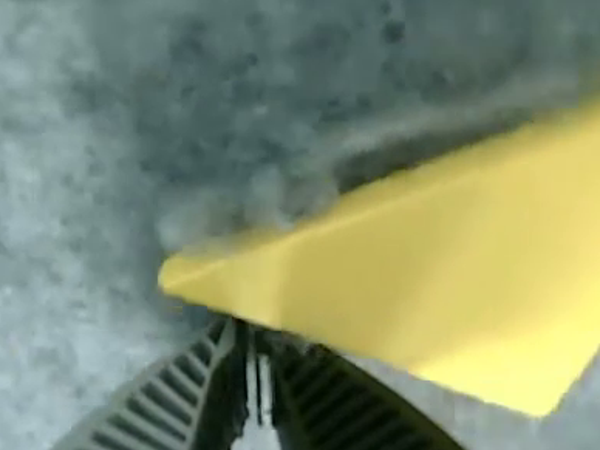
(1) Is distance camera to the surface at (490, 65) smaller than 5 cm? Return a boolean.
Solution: false
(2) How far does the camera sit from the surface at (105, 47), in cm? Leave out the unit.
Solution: 10.4
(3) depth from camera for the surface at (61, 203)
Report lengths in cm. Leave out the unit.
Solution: 11.5
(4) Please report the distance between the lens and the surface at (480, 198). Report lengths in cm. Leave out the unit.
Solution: 11.2
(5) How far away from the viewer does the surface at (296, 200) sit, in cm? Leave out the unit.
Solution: 11.4
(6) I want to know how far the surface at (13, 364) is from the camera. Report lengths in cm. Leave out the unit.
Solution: 12.7
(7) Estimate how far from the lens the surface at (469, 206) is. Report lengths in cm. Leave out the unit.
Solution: 11.2
